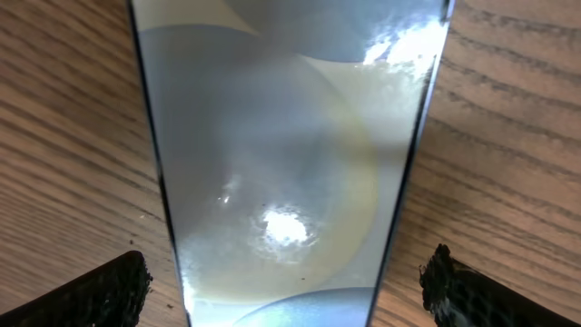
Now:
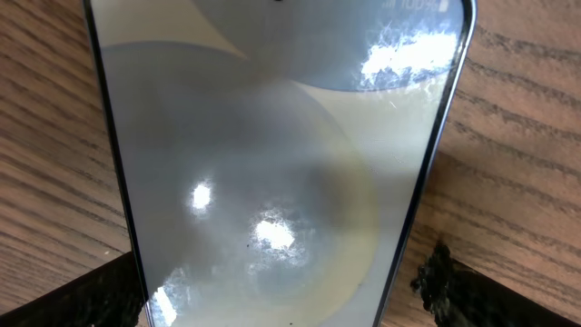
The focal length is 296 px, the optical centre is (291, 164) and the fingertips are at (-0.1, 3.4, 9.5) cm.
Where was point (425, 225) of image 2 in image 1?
[423, 188]
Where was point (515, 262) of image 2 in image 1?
[508, 224]
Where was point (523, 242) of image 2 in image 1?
[515, 203]
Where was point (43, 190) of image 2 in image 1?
[89, 160]
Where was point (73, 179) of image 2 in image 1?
[114, 149]
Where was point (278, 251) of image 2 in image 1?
[290, 209]
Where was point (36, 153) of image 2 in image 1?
[84, 127]
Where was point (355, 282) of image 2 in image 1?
[361, 239]
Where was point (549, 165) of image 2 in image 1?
[536, 131]
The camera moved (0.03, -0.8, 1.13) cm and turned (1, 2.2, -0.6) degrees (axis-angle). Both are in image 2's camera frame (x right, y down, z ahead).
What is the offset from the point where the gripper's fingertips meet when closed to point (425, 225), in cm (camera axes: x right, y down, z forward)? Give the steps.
Same point in image 1: (423, 188)
Lens distortion: small
With the camera's turn undone = (423, 188) rotated by (-1, -2.2, 0.6) degrees = (410, 194)
Disparity in y = 194 - 225 = -31 px
Pixels from centre = 194 - 164 = 30 px
Depth = (focal length * move down - pixels from centre * move ahead) / disparity = (296 * (-0.8) - 30 * 1.13) / (-31) = (-236.8 - 33.9) / (-31) = -270.7 / (-31) = 8.7 cm
Right of the camera = (x - centre x) * depth / focal length = (425 - 291) * 8.7 / 296 = 3.9 cm
Down from the camera = (y - centre y) * depth / focal length = (225 - 164) * 8.7 / 296 = 1.8 cm
Offset = (right, down, depth) - fingertips = (3.9, 1.8, 8.7) - (-0.1, 3.4, 9.5) = (4.0, -1.6, -0.8) cm
Between the fingers? maybe
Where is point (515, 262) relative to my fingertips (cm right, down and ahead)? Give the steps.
Same point in image 1: (508, 224)
Lens distortion: small
With the camera's turn undone = (508, 224) rotated by (-1, -2.2, 0.6) degrees = (491, 230)
Disparity in y = 230 - 262 = -32 px
Pixels from centre = 230 - 164 = 66 px
Depth = (focal length * move down - pixels from centre * move ahead) / disparity = (296 * (-0.8) - 66 * 1.13) / (-32) = (-236.8 - 74.58) / (-32) = -311.38 / (-32) = 9.7 cm
Right of the camera = (x - centre x) * depth / focal length = (515 - 291) * 9.7 / 296 = 7.3 cm
Down from the camera = (y - centre y) * depth / focal length = (262 - 164) * 9.7 / 296 = 3.2 cm
Offset = (right, down, depth) - fingertips = (7.3, 3.2, 9.7) - (-0.1, 3.4, 9.5) = (7.4, -0.2, 0.2) cm
Between the fingers? no
